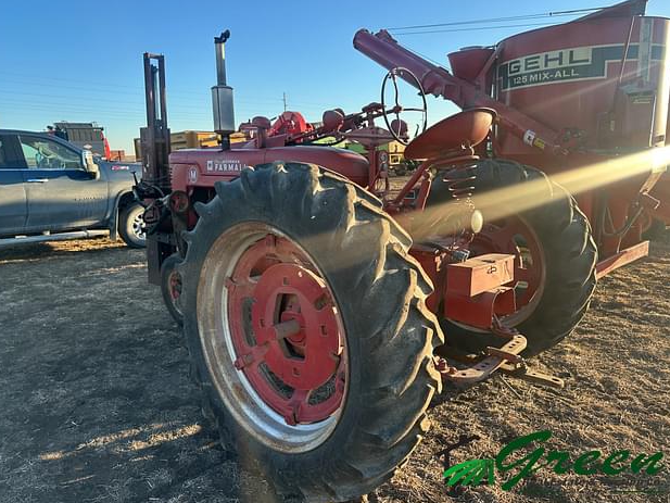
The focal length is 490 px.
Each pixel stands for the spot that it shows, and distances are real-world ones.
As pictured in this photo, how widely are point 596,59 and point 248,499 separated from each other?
501 centimetres

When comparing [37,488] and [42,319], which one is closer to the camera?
[37,488]

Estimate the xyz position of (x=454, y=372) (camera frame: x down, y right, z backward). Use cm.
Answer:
(58, 58, -235)

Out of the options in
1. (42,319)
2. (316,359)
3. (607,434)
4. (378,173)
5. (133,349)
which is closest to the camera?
(316,359)

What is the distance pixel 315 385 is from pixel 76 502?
122 cm

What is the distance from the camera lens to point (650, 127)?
4538mm

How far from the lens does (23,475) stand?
243 centimetres

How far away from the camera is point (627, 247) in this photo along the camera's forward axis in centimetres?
541

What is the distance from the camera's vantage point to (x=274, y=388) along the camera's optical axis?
2.42 metres

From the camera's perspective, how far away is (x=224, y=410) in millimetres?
2369

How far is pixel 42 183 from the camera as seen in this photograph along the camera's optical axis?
24.7ft

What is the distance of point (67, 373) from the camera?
3601 millimetres

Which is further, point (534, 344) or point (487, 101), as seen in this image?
point (487, 101)

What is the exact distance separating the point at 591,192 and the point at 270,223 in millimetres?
4175

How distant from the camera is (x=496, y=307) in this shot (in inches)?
110

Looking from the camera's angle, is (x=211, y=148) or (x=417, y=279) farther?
(x=211, y=148)

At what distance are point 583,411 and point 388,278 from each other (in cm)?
191

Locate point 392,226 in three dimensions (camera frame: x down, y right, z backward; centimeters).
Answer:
(-10, 22, -187)

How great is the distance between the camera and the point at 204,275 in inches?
95.2

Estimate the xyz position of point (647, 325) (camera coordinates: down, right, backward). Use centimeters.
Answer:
(64, 270, -421)

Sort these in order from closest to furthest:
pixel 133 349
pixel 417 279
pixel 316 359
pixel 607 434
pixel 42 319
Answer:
pixel 417 279, pixel 316 359, pixel 607 434, pixel 133 349, pixel 42 319

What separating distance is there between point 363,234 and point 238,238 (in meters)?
0.79

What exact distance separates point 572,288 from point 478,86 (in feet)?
12.1
